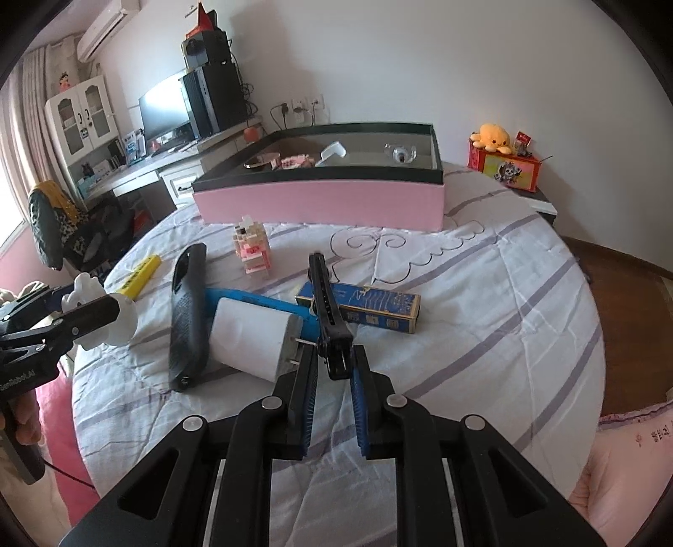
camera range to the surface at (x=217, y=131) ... 961 mm
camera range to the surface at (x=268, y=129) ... 1218 mm
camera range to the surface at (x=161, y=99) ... 988 mm
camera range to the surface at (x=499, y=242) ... 192 mm
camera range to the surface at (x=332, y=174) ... 210 mm
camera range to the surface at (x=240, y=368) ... 135 mm
